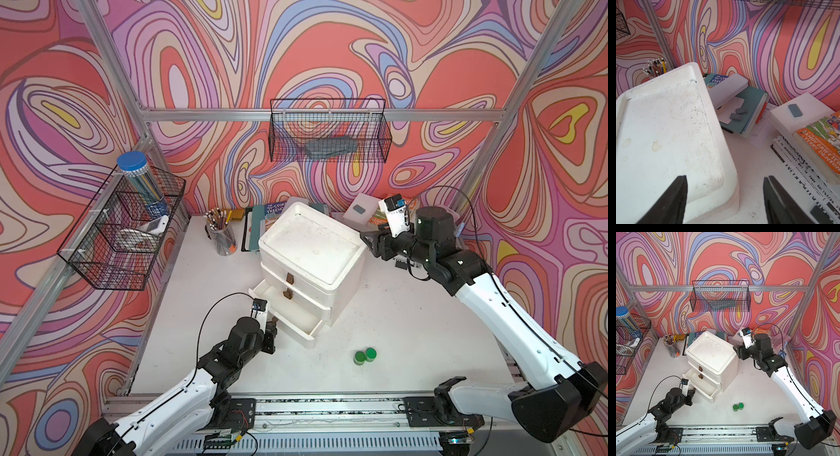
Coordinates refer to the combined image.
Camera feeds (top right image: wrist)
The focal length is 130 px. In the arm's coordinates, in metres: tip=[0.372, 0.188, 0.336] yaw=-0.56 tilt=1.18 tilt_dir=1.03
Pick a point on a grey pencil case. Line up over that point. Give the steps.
Grey pencil case: pixel (729, 91)
Spot straight below the gripper: (730, 198)
Gap right in the image ≈ -0.009 m
Gap up in the image ≈ 0.371 m
Image right, in the arm's axes = (cos(yaw), sin(yaw)) = (cos(-0.56), sin(-0.56)) = (0.847, -0.531)
Image up, in the arm's axes = (-sin(yaw), cos(yaw)) = (0.531, 0.847)
Move = gap right × image right + gap up × image up = -0.009 × (0.847, -0.531) + 0.371 × (0.531, 0.847) = (0.189, 0.319) m
Target = tip + move = (0.372, 0.188) + (0.189, 0.319) = (0.561, 0.507) m
Distance to move = √(0.189² + 0.319²) = 0.371 m
Lined up already (within 0.02 m)? 0.371 ≥ 0.02, so no
